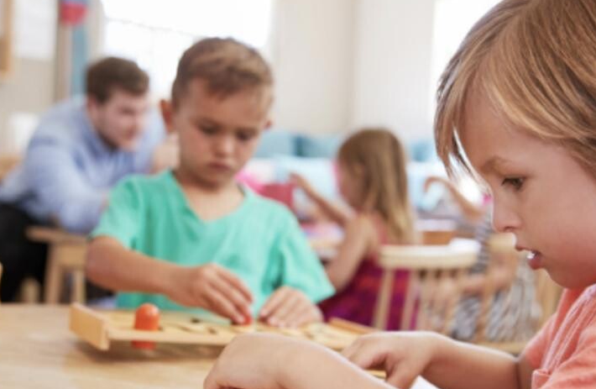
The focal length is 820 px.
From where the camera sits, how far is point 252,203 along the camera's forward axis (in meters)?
1.57

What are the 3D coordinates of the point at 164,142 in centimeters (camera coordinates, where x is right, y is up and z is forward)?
(-55, 21, 341)

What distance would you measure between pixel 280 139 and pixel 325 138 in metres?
0.64

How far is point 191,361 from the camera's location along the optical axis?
3.26 feet

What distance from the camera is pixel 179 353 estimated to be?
1.04 metres

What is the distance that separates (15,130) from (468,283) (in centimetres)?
291

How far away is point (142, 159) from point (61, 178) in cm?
54

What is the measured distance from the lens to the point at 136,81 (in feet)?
10.3

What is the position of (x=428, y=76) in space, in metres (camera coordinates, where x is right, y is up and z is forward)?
(1.06, 0.96, 6.65)

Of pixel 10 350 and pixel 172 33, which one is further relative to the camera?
pixel 172 33

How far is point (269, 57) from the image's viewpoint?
6.58 m

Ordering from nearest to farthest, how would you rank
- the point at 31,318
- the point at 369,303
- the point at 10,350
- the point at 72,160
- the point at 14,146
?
the point at 10,350, the point at 31,318, the point at 369,303, the point at 72,160, the point at 14,146

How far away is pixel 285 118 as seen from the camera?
262 inches

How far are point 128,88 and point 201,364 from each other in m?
2.27

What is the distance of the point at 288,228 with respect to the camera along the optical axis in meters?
1.57

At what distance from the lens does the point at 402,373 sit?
797mm

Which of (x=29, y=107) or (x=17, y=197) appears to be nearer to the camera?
(x=17, y=197)

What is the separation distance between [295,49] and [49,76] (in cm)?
231

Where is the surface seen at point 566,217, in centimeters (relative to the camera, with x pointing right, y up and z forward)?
(20, -2, 59)

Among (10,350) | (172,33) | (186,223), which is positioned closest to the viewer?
(10,350)

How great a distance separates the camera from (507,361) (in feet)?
2.79

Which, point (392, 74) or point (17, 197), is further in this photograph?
point (392, 74)

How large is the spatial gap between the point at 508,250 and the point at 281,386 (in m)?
1.94
